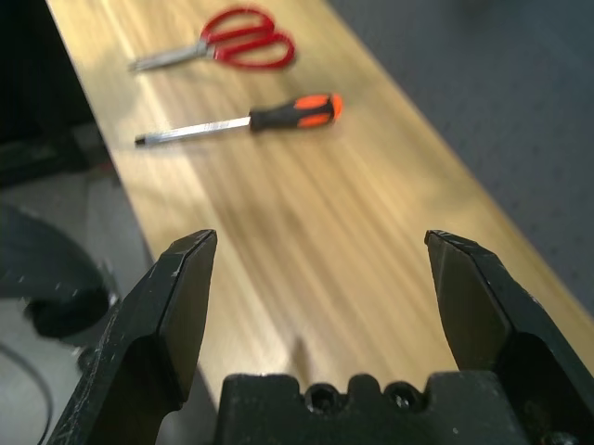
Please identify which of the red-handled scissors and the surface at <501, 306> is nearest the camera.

The surface at <501, 306>.

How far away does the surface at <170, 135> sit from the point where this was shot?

About 29.6 centimetres.

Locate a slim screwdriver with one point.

<242, 120>

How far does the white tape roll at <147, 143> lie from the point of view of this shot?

No white tape roll visible.

